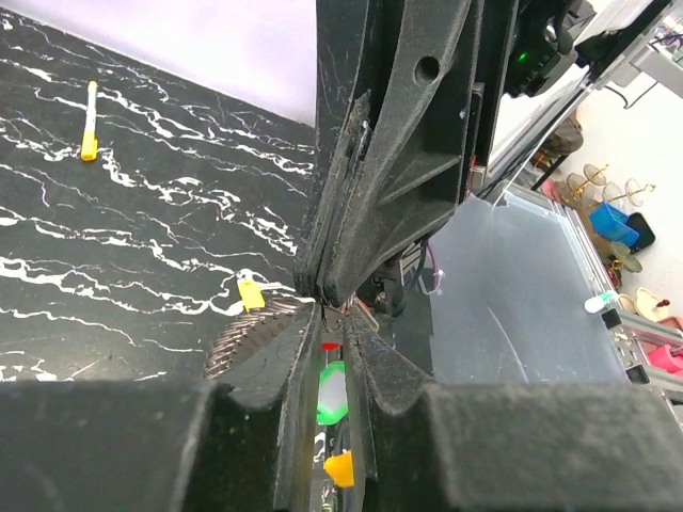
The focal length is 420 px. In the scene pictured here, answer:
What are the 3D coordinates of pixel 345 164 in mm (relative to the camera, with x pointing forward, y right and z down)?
(143, 4, -32)

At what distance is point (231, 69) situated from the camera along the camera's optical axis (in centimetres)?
67.1

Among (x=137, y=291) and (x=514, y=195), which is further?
(x=514, y=195)

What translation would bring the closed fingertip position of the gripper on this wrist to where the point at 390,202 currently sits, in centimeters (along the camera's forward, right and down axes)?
(0.3, 2.2, -3.9)

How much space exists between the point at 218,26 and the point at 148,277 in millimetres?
423

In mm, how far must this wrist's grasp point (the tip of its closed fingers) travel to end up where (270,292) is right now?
329

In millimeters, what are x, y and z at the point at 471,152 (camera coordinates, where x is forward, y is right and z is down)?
(171, 56, -44)

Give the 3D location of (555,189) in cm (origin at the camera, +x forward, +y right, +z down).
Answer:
(254.3, 135.8, -42.6)

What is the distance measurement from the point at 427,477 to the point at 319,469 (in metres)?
0.39

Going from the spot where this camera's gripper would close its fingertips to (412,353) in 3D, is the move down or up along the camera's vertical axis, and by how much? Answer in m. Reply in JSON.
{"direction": "down", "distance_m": 0.095}

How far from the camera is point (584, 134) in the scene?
2603 mm

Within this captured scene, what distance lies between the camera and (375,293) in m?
0.53

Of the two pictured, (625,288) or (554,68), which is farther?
(625,288)

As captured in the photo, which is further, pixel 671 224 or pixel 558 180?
pixel 558 180

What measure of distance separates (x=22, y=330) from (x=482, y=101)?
38.2 cm

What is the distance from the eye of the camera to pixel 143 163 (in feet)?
1.65

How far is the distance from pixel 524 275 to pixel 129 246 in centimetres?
60.8

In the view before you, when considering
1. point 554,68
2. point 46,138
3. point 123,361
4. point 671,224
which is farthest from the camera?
point 671,224

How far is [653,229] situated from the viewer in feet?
7.01

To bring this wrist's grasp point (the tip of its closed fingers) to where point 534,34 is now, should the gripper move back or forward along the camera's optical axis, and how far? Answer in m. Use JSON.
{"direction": "forward", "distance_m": 0.086}

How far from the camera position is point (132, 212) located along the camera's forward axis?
45.5 cm

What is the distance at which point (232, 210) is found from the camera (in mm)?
519

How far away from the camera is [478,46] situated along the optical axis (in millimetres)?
142

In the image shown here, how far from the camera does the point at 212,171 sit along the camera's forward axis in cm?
54.5

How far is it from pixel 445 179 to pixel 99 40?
2.147ft

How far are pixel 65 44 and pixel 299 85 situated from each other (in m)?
0.34

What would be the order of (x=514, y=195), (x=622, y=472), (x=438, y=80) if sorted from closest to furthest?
(x=622, y=472)
(x=438, y=80)
(x=514, y=195)
